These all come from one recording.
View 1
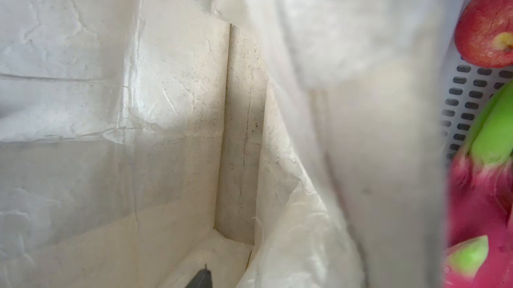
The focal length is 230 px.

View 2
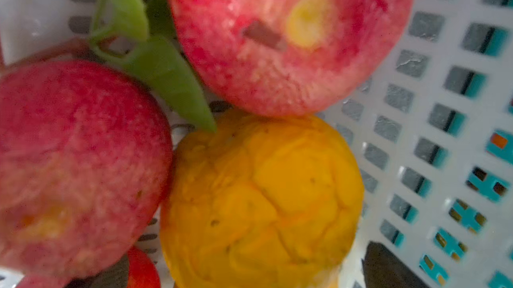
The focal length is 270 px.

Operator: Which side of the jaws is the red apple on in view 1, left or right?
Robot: right
